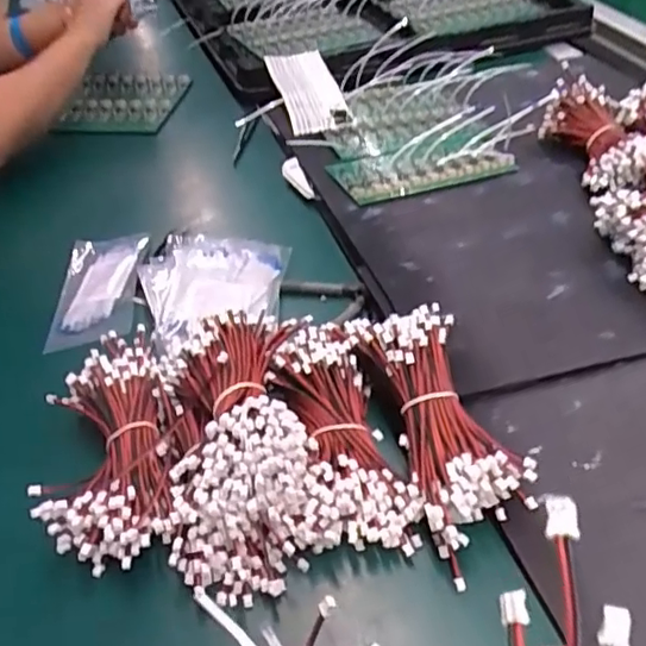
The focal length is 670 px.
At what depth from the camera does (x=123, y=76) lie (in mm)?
926

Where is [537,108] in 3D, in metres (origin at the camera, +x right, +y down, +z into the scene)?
(0.232, -0.232, 0.728)

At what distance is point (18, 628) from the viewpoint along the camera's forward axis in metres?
0.42

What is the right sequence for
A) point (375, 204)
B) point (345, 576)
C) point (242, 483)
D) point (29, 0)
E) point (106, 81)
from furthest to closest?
point (29, 0) > point (106, 81) > point (375, 204) > point (345, 576) > point (242, 483)

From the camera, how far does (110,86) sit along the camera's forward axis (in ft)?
3.01

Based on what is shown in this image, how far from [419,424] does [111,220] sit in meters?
0.55

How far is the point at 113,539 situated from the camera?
0.42 meters

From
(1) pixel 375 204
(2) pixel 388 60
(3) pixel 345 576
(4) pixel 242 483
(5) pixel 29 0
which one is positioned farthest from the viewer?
(5) pixel 29 0

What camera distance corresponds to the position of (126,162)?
842 millimetres

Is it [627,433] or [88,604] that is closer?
[88,604]

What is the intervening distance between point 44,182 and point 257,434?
0.60m

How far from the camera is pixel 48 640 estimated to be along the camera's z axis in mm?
413

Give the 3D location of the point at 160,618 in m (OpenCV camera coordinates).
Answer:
(-0.101, 0.183, 0.416)

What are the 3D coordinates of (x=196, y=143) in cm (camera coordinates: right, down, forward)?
(-15.4, -21.9, 81.8)

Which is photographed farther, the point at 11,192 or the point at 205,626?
the point at 11,192

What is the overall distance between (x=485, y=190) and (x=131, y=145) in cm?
44.2

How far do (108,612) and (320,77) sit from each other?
0.68 metres

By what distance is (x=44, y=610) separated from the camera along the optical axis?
424 millimetres

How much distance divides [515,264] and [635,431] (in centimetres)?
18.4

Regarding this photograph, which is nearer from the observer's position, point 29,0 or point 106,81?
point 106,81

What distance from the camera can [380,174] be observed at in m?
0.69

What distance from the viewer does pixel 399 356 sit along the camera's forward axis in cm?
46.5

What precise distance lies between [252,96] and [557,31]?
447 mm
